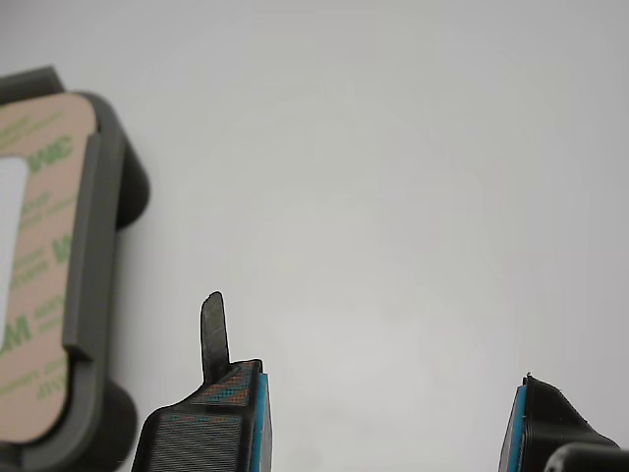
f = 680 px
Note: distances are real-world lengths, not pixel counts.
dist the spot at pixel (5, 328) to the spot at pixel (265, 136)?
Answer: 16 cm
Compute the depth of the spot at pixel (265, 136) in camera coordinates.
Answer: 34 cm
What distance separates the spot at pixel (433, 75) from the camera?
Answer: 35 cm
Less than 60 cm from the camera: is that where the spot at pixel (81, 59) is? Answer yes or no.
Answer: yes
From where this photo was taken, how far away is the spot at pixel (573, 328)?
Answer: 28 cm
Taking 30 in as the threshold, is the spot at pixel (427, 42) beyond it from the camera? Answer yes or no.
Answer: no
